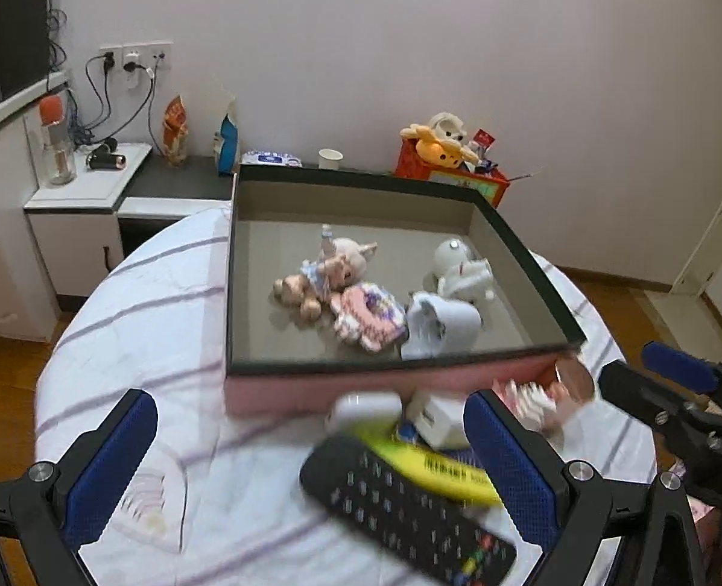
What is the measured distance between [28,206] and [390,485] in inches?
42.30

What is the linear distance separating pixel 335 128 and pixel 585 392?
3.646 ft

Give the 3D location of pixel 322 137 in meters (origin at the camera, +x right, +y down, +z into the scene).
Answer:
(-0.117, -0.512, 1.149)

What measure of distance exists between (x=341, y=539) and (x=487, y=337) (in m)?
0.216

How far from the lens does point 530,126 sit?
4.040 feet

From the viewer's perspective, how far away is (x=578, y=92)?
1139mm

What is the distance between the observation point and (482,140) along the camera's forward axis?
46.45 inches

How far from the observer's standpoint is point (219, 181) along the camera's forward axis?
3.230ft

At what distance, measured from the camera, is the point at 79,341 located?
216 mm

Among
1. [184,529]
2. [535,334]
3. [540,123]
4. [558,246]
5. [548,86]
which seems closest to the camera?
[184,529]

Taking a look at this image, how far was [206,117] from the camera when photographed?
1009mm

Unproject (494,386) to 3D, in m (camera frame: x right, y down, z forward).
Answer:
(0.101, 0.069, 0.261)

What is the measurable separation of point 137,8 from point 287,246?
3.378 feet

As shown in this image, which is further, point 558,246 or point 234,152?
point 558,246

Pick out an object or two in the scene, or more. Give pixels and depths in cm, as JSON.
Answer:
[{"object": "striped sheet", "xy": [172, 371], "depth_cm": 22.6}, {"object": "black remote control", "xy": [407, 516], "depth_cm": 18.2}, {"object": "yellow packet", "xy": [443, 467], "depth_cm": 21.1}]

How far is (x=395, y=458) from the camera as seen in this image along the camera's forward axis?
8.43 inches

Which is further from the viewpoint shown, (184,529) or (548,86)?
(548,86)

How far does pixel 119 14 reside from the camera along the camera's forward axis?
2.265 feet
